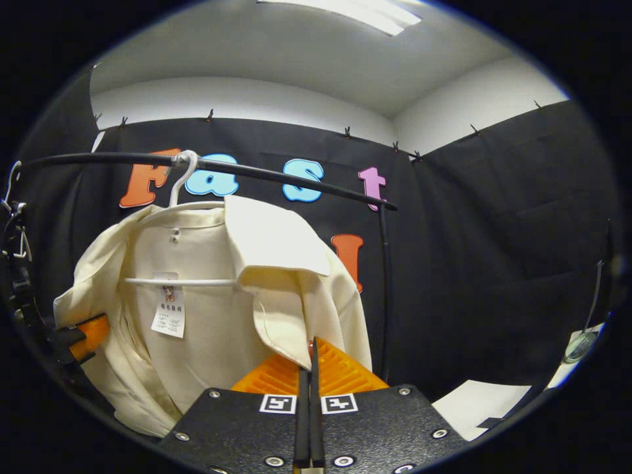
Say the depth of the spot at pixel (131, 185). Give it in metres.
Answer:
The spot at pixel (131, 185) sits about 0.652 metres away.
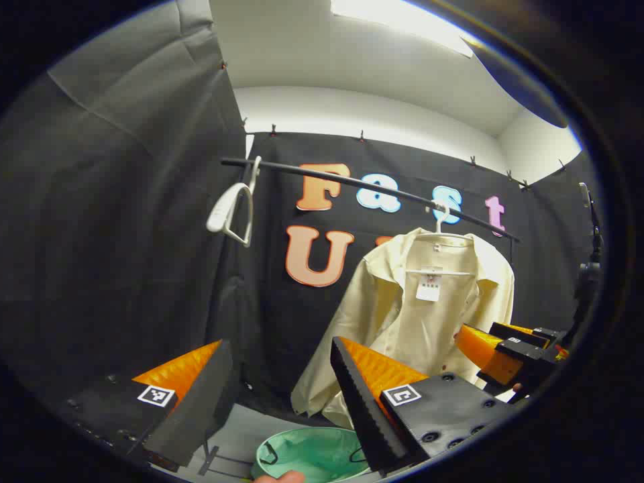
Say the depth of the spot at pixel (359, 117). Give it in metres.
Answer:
The spot at pixel (359, 117) sits about 1.581 metres away.
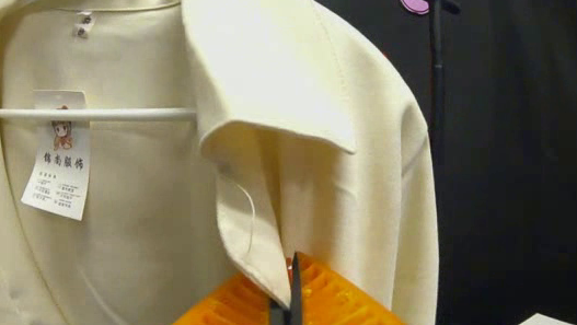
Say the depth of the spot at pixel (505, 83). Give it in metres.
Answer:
The spot at pixel (505, 83) sits about 1.113 metres away.
